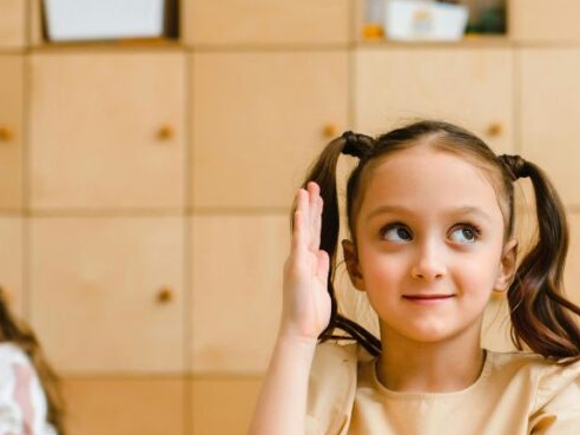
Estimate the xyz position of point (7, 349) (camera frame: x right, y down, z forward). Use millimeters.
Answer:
(-585, 278, 2170)

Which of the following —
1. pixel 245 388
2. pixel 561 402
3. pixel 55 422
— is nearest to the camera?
pixel 561 402

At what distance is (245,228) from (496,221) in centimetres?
178

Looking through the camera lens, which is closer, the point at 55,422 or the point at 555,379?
the point at 555,379

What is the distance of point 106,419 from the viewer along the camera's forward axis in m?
2.94

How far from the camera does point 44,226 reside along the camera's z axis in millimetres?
3017

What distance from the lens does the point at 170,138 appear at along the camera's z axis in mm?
2988

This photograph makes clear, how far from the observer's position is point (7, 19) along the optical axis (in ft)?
10.2

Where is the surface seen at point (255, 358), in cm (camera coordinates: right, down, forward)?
(-10, 40, 288)

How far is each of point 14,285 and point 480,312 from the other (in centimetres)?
211

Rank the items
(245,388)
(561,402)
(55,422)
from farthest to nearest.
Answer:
(245,388)
(55,422)
(561,402)

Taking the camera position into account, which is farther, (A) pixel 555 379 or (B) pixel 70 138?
(B) pixel 70 138

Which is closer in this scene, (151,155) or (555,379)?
(555,379)

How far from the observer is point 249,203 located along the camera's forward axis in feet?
9.61

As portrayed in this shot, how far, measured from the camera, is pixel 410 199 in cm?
114

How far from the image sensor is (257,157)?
2943 millimetres

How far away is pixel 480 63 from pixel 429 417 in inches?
73.5

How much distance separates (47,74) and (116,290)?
0.66 metres

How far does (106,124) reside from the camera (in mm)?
3018

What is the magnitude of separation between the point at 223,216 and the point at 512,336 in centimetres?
172

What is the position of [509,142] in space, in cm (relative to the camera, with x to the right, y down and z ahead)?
(62, -22, 284)

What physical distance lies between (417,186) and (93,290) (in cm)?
198

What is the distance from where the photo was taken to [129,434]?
2922 millimetres
